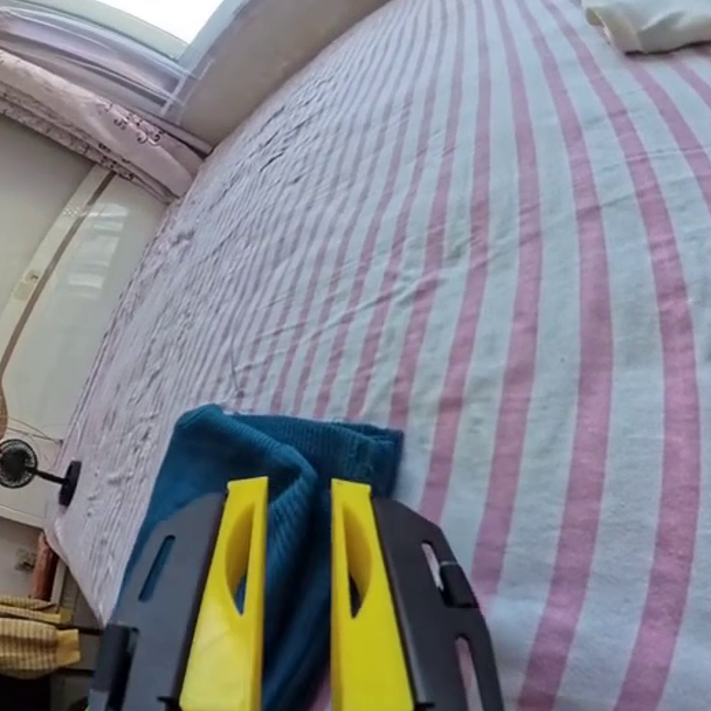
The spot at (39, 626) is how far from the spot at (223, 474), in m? 1.063 m
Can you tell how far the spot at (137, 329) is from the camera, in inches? 53.4 in
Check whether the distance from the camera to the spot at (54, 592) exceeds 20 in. yes
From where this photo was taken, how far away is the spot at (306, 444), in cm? 27.8 cm
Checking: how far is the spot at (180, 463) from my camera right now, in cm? 38.7 cm
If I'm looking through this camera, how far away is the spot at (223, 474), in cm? 32.9 cm
